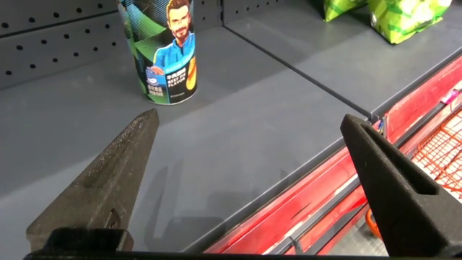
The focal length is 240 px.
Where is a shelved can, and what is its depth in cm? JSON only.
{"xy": [157, 19], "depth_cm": 20.7}
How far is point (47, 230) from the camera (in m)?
0.063
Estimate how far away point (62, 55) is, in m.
0.291
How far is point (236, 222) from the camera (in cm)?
17.5
